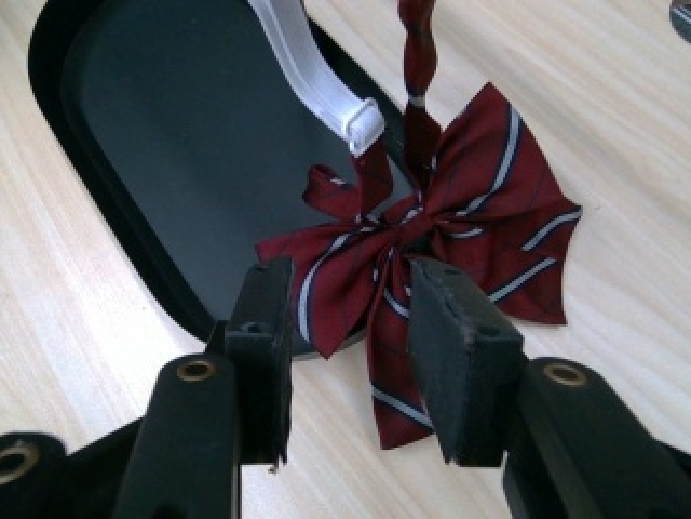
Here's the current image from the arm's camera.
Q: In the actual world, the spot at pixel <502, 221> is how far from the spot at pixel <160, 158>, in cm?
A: It's about 19.6 cm.
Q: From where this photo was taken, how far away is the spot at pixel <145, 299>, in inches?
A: Roughly 10.0 in from the viewpoint.
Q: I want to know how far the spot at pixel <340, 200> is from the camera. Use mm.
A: Estimated at 179 mm.
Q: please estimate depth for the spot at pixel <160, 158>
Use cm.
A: Estimated at 27.5 cm.
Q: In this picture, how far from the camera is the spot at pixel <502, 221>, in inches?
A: The spot at pixel <502, 221> sits about 8.5 in away.
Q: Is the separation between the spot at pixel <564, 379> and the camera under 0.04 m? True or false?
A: false
